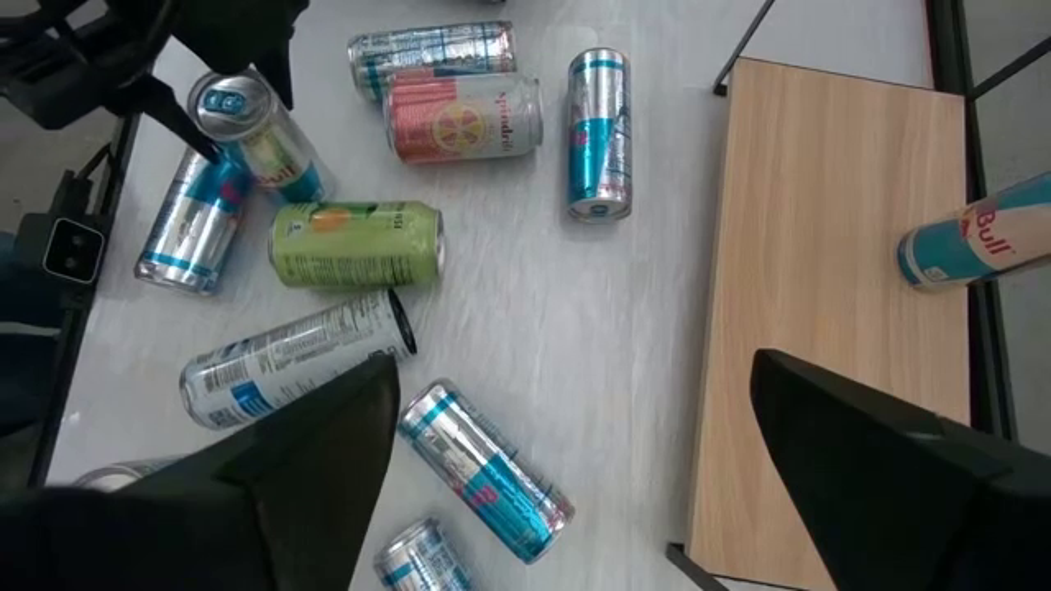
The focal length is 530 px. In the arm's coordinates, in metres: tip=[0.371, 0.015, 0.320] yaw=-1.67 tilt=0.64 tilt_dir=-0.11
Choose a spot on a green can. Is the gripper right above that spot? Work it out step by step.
Green can: at (345, 245)
Going straight down, the gripper lands at: (531, 431)
Gap right in the picture ≈ -0.136 m
Gap up in the picture ≈ 0.127 m
Picture right, in the arm's axes = (cos(yaw), sin(yaw)) = (cos(-1.67), sin(-1.67)) = (-0.099, -0.995)
Picture up, in the arm's axes = (-sin(yaw), cos(yaw)) = (0.995, -0.099)
Move = gap right * picture right + gap up * picture up = -0.136 * (-0.099, -0.995) + 0.127 * (0.995, -0.099) = (0.140, 0.123) m
Goal = tip + move = (0.371, 0.015) + (0.140, 0.123) = (0.511, 0.138) m
Distance to move = sqrt(0.140^2 + 0.123^2) = 0.186 m
Lined up (within 0.02 m)? 0.186 >= 0.02, so no
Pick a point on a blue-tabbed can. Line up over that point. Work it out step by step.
Blue-tabbed can: at (600, 71)
Going straight down, the gripper lands at: (531, 431)
Gap right in the picture ≈ 0.055 m
Gap up in the picture ≈ 0.284 m
Picture right, in the arm's axes = (cos(yaw), sin(yaw)) = (cos(-1.67), sin(-1.67)) = (-0.099, -0.995)
Picture up, in the arm's axes = (-sin(yaw), cos(yaw)) = (0.995, -0.099)
Move = gap right * picture right + gap up * picture up = 0.055 * (-0.099, -0.995) + 0.284 * (0.995, -0.099) = (0.277, -0.083) m
Goal = tip + move = (0.371, 0.015) + (0.277, -0.083) = (0.648, -0.068) m
Distance to move = sqrt(0.277^2 + (-0.083)^2) = 0.289 m
Lined up before the move (within 0.02 m)? 0.289 >= 0.02, so no
